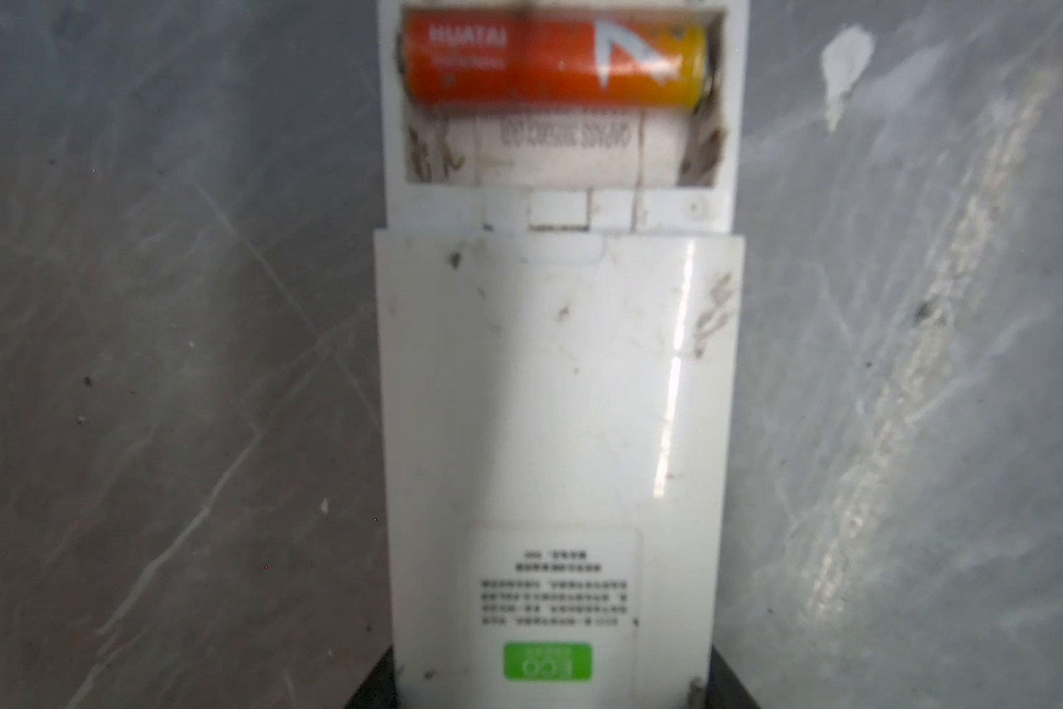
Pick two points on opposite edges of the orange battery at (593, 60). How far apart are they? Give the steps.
True span ≈ 4.4 cm
Opposite edges: (399, 57), (709, 62)
Apparent span = sqrt((709 - 399)^2 + (62 - 57)^2) = 310 px
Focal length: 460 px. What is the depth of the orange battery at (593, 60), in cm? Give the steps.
Depth = focal length * true span / apparent span = 460 * 4.4 / 310 = 6.5 cm
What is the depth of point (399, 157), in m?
0.069
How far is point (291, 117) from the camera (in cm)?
9.4
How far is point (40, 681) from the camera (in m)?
0.140
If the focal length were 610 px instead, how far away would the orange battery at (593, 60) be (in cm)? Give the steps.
Depth = focal length * true span / apparent span = 610 * 4.4 / 310 = 8.7 cm
